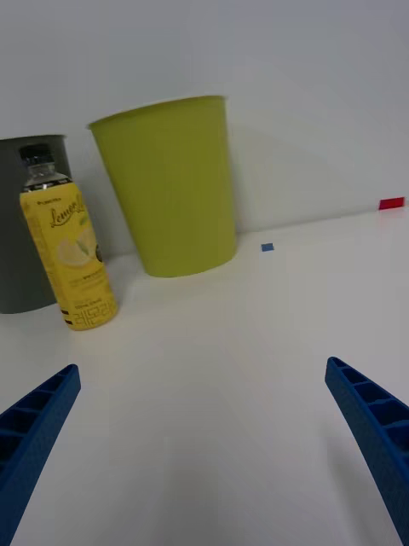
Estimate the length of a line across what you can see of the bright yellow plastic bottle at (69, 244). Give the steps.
Actual size ≈ 6.2 cm
Opposite edges: (39, 255), (95, 236)
Size in pixels = √((95 - 39)² + (255 - 236)²) = 59 px
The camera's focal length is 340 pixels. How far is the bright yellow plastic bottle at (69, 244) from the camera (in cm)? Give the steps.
Distance = focal length × actual size / size in pixels = 340 × 6.2 / 59 = 35.7 cm
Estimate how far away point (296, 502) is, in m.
0.164
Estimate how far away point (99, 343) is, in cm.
35.4
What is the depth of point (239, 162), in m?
0.592
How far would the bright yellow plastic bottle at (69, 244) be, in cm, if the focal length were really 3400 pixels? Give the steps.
Distance = focal length × actual size / size in pixels = 3400 × 6.2 / 59 = 357.3 cm
